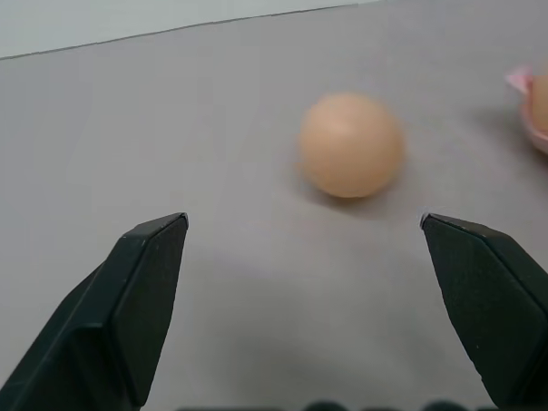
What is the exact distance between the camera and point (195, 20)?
9.00 inches

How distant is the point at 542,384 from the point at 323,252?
0.255ft

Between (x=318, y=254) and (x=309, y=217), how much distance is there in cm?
1.8

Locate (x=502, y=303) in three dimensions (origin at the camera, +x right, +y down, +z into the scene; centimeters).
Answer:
(4.5, 1.9, 6.9)

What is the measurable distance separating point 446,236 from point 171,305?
2.80 inches

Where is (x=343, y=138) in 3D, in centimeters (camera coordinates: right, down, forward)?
(2.5, -2.5, 13.1)

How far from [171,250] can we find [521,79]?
14.7cm

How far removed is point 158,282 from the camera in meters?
0.077

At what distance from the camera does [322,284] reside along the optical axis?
12.3 centimetres

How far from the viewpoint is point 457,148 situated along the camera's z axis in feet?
0.520

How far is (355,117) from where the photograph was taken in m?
0.132

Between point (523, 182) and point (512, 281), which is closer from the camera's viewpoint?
point (512, 281)

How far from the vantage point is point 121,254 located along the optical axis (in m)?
0.071

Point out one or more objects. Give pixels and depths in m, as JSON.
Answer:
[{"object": "loose egg", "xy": [351, 143], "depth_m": 0.131}]

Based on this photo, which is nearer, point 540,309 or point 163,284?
point 540,309

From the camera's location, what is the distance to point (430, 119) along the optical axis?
0.169 meters

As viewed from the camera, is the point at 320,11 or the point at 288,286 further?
the point at 320,11

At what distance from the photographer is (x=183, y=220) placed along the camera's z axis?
9.8cm
